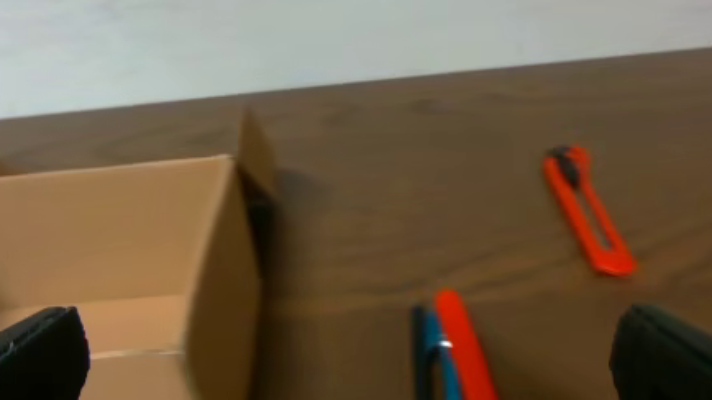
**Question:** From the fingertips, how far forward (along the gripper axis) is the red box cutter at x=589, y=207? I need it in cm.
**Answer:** 25.4

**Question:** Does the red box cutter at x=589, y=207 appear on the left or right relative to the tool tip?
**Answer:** right

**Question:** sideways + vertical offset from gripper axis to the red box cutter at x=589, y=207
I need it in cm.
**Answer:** right by 17.6, down by 12.0

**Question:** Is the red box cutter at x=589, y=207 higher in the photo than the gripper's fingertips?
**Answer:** yes

